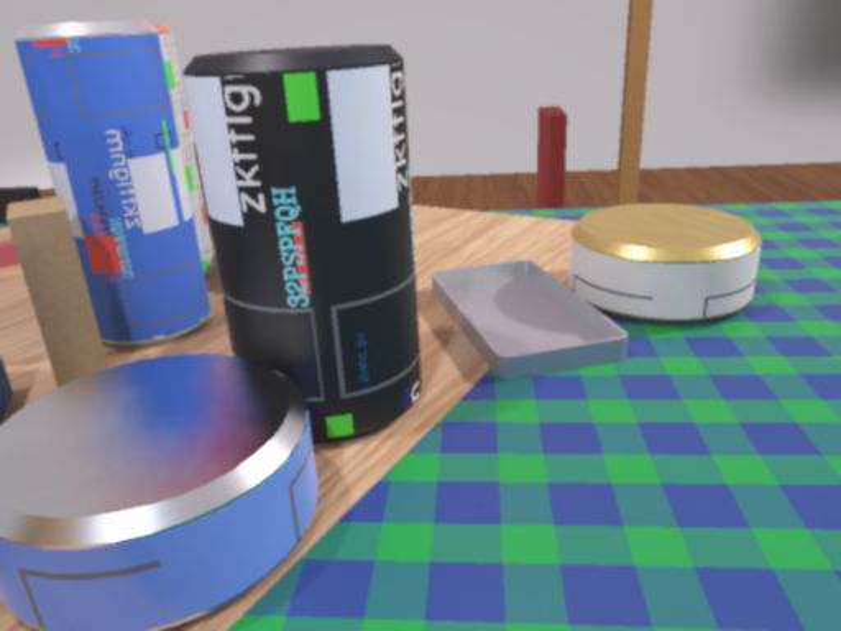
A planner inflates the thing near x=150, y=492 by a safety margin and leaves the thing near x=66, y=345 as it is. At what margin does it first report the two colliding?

2.3 inches

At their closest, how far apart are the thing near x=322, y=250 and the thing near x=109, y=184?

2.4 inches

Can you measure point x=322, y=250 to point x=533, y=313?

5.6 inches

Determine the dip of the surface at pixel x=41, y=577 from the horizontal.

90 degrees

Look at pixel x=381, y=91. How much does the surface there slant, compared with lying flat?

90 degrees

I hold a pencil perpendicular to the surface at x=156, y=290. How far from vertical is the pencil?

90 degrees

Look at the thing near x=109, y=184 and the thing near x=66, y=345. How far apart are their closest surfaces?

0.4 inches

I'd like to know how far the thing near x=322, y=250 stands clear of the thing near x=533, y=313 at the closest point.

1.2 inches

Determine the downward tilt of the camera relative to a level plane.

24 degrees

